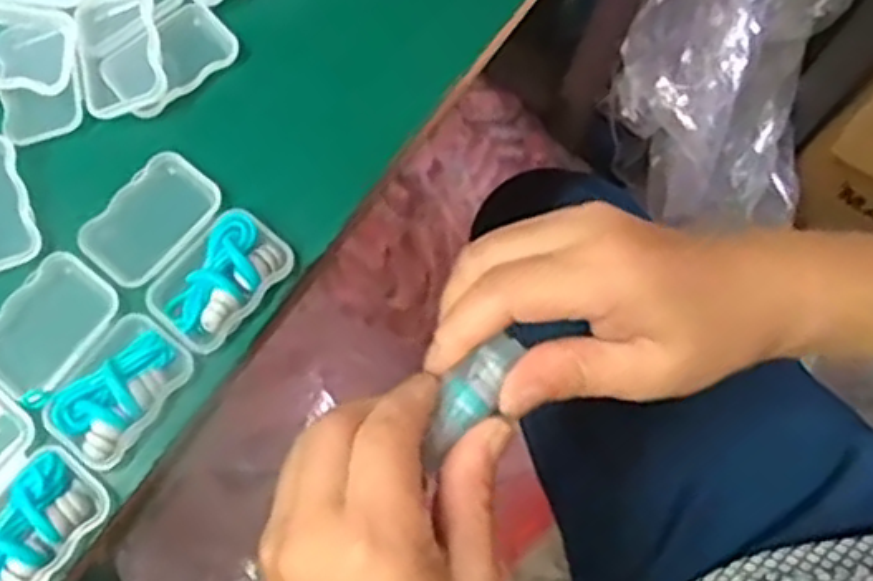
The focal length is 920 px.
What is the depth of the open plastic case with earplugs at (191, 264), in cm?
36.6
